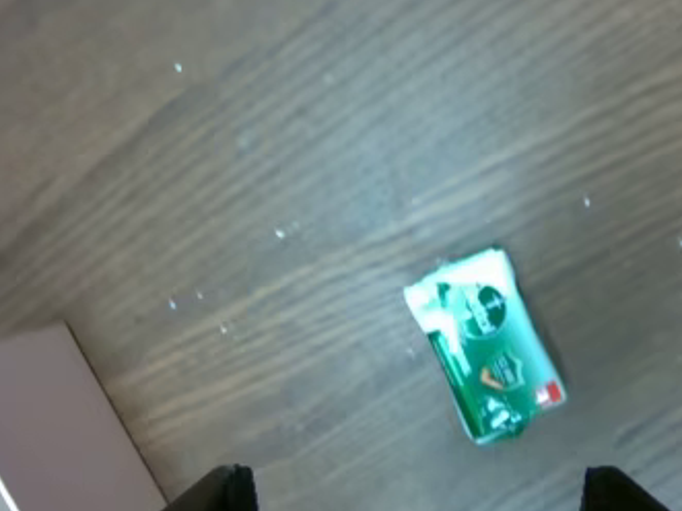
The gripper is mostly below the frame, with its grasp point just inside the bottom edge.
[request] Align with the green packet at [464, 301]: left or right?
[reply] right
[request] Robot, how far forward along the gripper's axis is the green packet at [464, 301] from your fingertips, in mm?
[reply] 228 mm
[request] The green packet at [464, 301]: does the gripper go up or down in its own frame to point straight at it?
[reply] down
